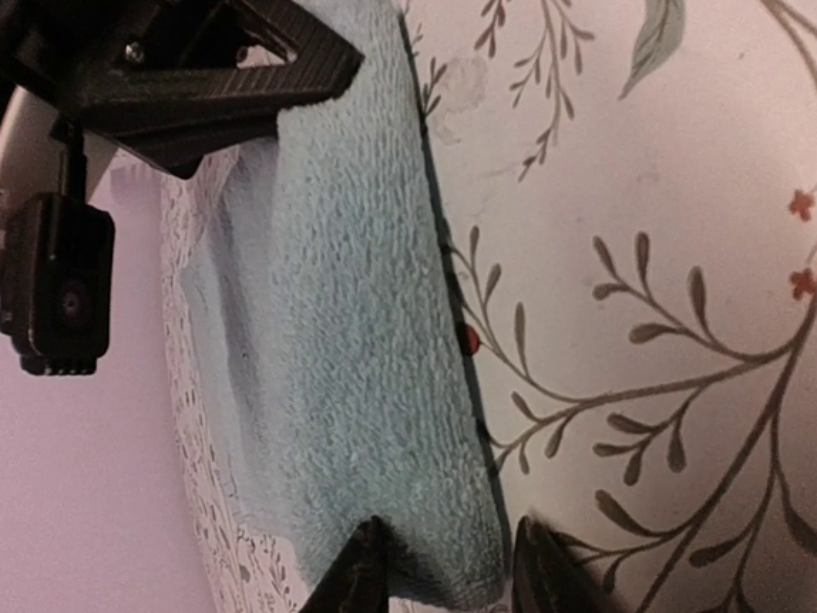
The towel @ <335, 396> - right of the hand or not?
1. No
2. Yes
1
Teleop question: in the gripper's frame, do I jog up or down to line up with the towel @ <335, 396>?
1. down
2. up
2
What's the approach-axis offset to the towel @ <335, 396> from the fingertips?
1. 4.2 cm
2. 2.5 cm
2
